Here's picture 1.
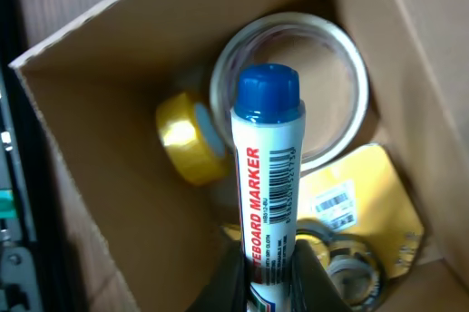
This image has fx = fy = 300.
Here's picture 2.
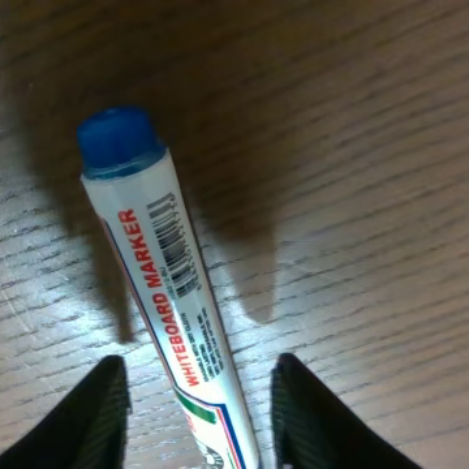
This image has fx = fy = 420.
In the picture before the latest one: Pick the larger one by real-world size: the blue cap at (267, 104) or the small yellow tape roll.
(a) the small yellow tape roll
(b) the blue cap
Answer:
a
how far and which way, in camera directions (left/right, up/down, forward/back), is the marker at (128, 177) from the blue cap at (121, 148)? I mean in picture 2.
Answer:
Right by 0.001 meters; down by 0.005 meters; back by 0.000 meters.
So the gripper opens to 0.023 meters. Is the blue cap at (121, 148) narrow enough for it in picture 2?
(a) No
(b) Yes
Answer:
b
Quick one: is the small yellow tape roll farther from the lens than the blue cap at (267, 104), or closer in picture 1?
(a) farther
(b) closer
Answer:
a
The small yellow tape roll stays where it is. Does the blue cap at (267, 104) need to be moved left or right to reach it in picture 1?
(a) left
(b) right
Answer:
a
